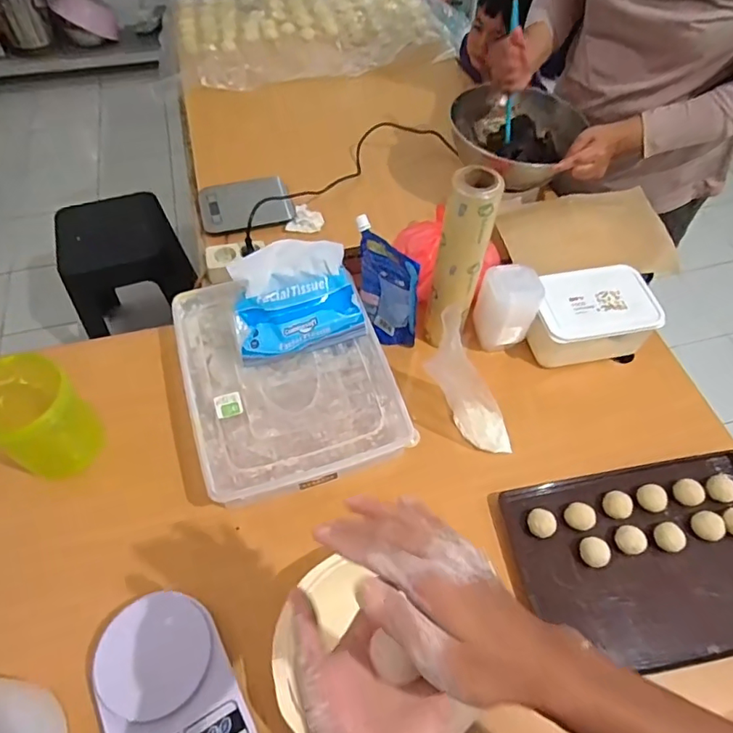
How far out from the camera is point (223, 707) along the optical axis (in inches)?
23.05

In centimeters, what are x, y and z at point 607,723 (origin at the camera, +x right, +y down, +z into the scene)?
(13.7, 20.3, 30.4)

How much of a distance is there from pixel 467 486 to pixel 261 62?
1.162 m

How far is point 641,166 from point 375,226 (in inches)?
20.05

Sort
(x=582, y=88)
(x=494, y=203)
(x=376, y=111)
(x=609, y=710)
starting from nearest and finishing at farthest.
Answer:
(x=609, y=710) → (x=494, y=203) → (x=582, y=88) → (x=376, y=111)

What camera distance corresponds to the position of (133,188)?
2279 millimetres

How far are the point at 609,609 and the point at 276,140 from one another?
1.084 m

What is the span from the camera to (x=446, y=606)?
12.18 inches

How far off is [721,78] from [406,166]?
56.2 centimetres

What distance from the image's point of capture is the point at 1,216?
2087 millimetres

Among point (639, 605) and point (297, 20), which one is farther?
point (297, 20)

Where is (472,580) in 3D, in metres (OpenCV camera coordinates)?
(0.064, 0.129, 0.321)

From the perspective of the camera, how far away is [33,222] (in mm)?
2147

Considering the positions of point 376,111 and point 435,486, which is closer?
point 435,486

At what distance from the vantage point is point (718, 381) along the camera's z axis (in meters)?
1.738

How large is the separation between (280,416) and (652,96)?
83.2 cm

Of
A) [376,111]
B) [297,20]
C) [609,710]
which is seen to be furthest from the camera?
[297,20]

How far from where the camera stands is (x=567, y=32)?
1.035m

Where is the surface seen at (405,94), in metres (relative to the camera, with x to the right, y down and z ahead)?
(0.093, -0.653, 1.283)

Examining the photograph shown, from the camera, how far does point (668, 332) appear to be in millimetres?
2530

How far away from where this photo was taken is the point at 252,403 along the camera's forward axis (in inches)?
29.30

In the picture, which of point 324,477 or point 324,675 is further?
point 324,477

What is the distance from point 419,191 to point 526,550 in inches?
28.75
